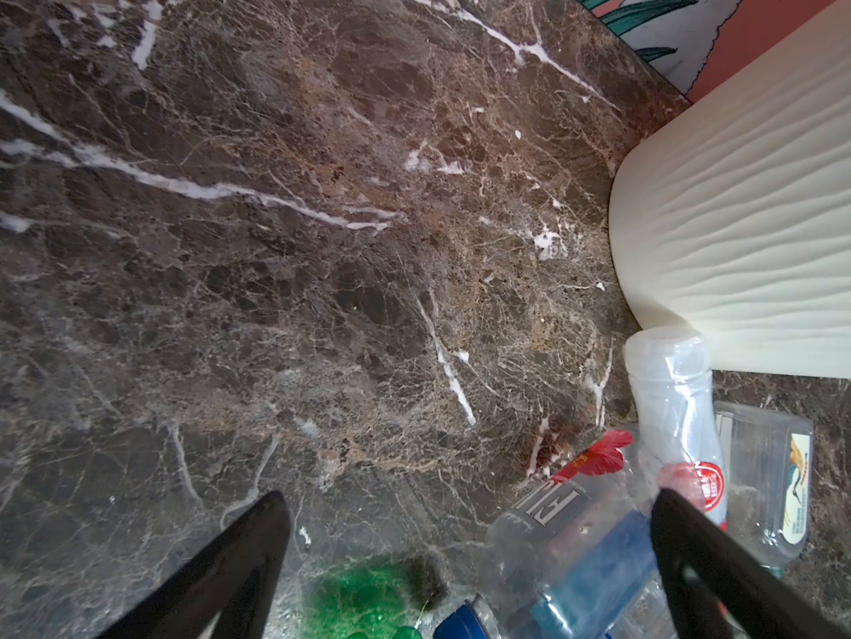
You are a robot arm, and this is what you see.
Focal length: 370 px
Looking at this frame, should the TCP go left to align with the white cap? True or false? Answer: False.
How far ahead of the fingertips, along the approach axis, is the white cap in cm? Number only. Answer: 15.1
